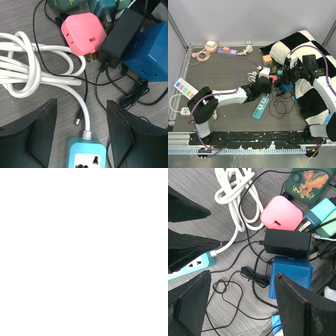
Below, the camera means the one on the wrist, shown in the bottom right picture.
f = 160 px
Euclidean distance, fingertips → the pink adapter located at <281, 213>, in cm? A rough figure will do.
Around 16 cm

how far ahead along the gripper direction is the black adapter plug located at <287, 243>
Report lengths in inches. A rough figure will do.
Around 3 in

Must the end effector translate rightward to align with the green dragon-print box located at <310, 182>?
Yes

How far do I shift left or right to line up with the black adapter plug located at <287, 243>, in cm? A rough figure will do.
Right by 7 cm

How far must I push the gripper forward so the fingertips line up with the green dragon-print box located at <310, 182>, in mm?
Around 147 mm

